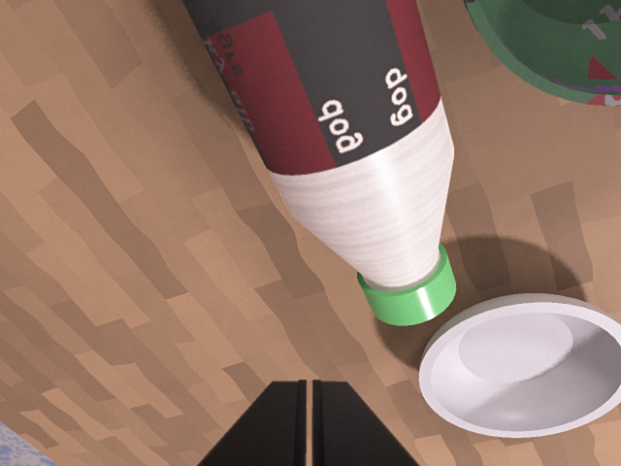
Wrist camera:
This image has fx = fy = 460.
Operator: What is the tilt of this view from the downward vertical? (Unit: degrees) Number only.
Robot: 35
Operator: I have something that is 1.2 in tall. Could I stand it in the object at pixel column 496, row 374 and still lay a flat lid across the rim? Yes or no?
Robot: No.
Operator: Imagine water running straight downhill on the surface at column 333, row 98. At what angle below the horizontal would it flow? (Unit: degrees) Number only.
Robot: 8
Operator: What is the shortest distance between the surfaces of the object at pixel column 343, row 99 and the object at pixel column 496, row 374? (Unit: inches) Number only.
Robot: 0.9
